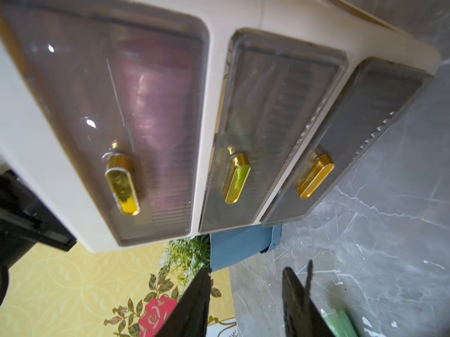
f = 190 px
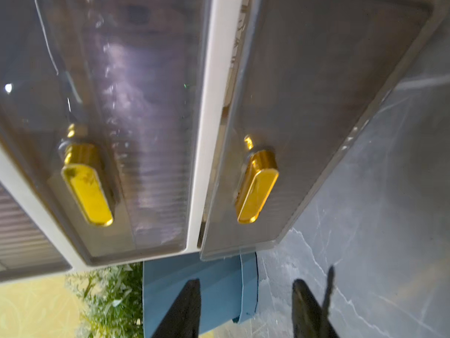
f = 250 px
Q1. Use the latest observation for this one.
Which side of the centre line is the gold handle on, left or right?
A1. left

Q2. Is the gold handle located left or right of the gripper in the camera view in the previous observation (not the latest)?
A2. right

